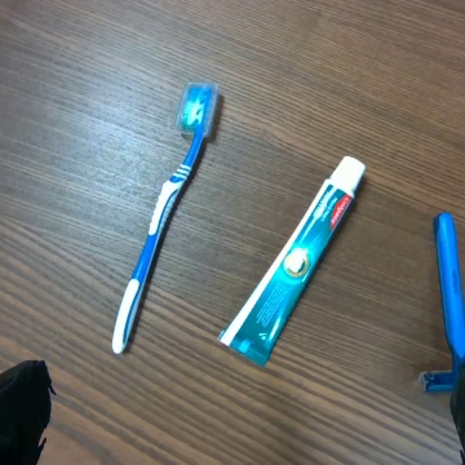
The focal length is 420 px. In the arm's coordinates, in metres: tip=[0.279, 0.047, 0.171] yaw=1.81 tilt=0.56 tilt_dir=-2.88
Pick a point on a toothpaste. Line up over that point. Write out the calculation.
Toothpaste: at (248, 336)
Going straight down, the gripper lands at: (257, 314)
Error right in the picture: about -0.005 m
Error up in the picture: about -0.014 m
Picture right, in the arm's axes = (cos(yaw), sin(yaw)) = (cos(1.81), sin(1.81)) = (-0.237, 0.972)
Picture up, in the arm's axes = (-sin(yaw), cos(yaw)) = (-0.972, -0.237)
Move = error right * picture right + error up * picture up = -0.005 * (-0.237, 0.972) + (-0.014) * (-0.972, -0.237) = (0.015, -0.002) m
Target = tip + move = (0.279, 0.047) + (0.015, -0.002) = (0.294, 0.045) m
Distance to move = sqrt(0.015^2 + (-0.002)^2) = 0.015 m
Lined up already (within 0.02 m)? 0.015 < 0.02, so yes
